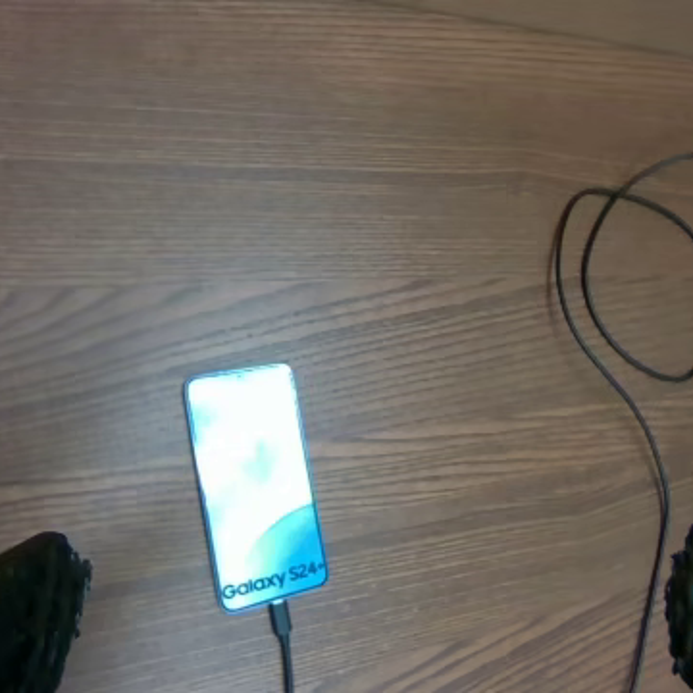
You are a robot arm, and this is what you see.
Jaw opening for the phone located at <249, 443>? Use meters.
approx. 0.074 m
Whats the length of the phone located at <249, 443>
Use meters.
approx. 0.156 m
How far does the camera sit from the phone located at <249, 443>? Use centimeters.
approx. 43.1 cm
